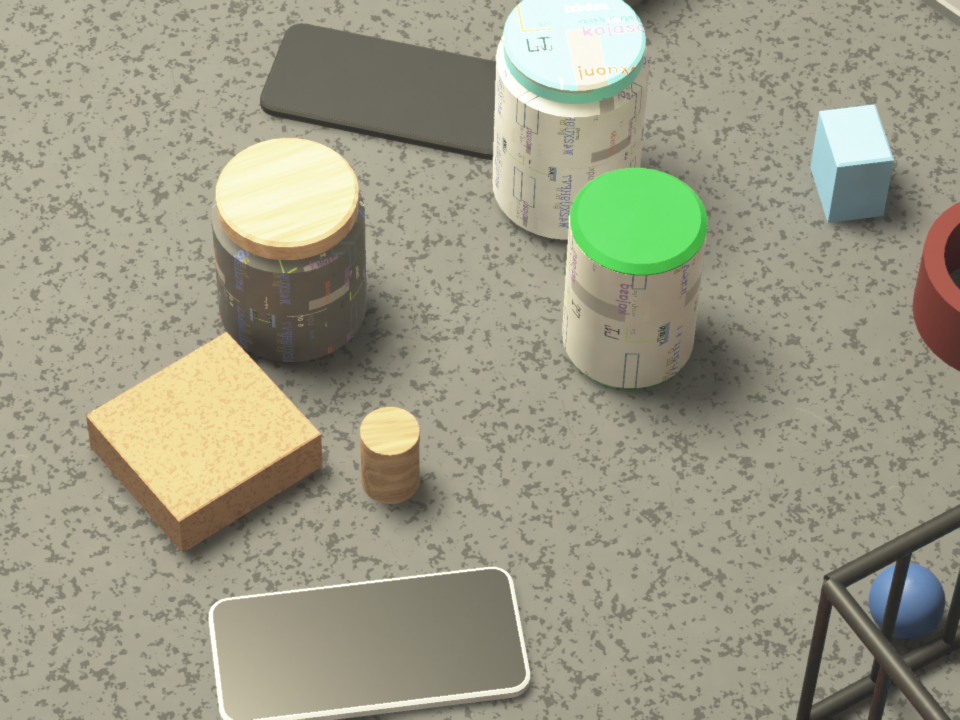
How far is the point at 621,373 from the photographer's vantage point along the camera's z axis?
1.70m

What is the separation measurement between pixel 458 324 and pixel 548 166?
10.3cm

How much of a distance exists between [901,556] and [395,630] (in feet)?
0.92

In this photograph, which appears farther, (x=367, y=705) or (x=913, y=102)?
(x=913, y=102)

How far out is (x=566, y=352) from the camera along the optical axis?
5.652 ft

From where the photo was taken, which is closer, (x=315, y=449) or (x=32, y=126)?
(x=315, y=449)

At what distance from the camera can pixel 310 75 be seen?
184.0cm

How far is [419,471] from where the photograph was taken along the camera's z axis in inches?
65.58

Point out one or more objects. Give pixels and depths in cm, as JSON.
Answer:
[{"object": "block", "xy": [851, 163], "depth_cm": 174.8}, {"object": "ball", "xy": [913, 604], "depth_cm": 158.9}]

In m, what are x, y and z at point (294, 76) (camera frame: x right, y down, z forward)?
(-0.111, -0.169, 1.839)

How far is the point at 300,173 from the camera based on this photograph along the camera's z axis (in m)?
1.67

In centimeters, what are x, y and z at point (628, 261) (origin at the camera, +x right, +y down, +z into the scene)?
(7.8, -5.2, 162.7)

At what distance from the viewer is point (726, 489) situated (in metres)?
1.67

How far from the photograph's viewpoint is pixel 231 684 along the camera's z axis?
158.5 cm

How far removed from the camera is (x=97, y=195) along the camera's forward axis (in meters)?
1.79

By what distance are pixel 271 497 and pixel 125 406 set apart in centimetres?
9.3

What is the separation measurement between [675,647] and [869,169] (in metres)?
0.32

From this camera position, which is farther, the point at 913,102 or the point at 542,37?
the point at 913,102
